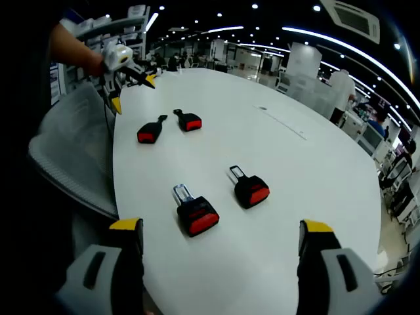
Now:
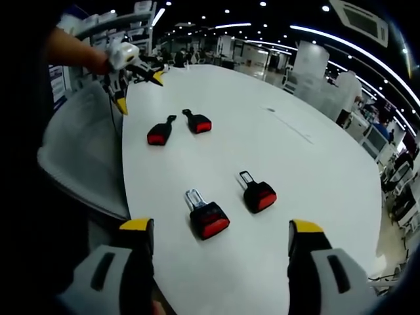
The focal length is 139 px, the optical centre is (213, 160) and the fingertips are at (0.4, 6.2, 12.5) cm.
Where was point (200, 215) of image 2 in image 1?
[187, 210]
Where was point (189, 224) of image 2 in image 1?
[177, 220]
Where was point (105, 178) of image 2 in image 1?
[96, 176]
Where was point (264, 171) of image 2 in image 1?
[256, 166]
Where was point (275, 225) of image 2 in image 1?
[269, 220]
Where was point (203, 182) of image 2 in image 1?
[192, 178]
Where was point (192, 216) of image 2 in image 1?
[179, 212]
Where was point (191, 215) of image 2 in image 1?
[179, 210]
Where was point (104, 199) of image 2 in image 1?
[95, 196]
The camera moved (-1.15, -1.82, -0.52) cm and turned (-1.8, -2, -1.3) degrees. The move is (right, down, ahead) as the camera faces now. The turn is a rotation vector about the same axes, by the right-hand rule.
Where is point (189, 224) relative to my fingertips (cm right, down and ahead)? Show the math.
Same point in image 1: (177, 220)
Lens distortion: too large to triangulate
Estimated depth ~ 20.5 cm
Right of the camera ~ -3.8 cm
Down from the camera ~ 10.2 cm
Offset = (right, down, depth) - fingertips = (-3.8, 10.2, 20.5) - (0.4, 6.2, 12.5) = (-4.2, 4.0, 8.0) cm
Would closing now pinch that exact spot? no
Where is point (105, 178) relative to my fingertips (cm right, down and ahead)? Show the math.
Same point in image 1: (96, 176)
Lens distortion: too large to triangulate
Estimated depth ~ 21.9 cm
Right of the camera ~ -22.0 cm
Down from the camera ~ 3.7 cm
Offset = (right, down, depth) - fingertips = (-22.0, 3.7, 21.9) - (0.4, 6.2, 12.5) = (-22.4, -2.5, 9.4) cm
Would closing now pinch that exact spot? no
